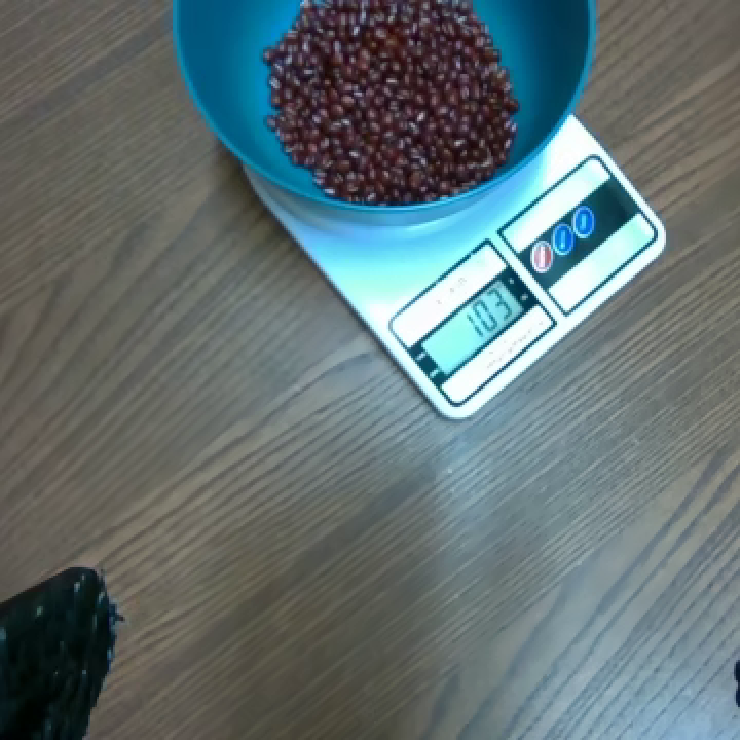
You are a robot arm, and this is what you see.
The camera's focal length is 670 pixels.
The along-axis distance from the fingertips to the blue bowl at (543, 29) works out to 0.274 metres.
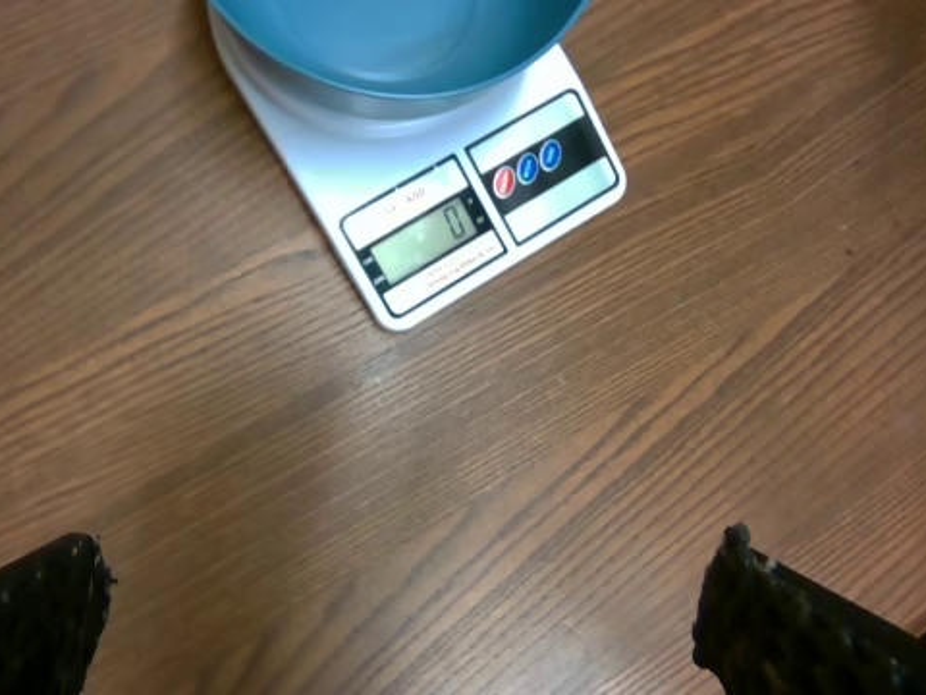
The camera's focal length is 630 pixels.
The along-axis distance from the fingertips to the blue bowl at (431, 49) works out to 0.271 metres.
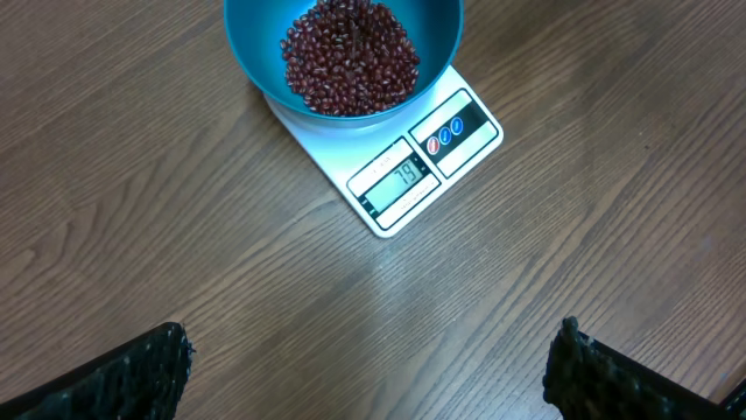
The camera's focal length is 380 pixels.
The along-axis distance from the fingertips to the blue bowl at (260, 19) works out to 0.262 metres.
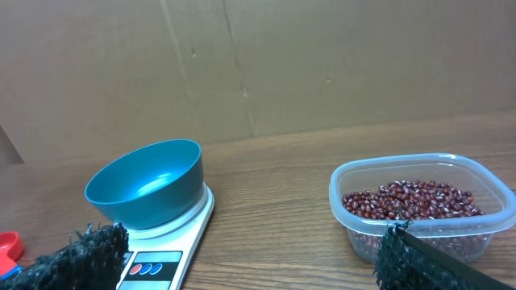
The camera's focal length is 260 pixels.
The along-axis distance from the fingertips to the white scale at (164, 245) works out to 0.183 metres.
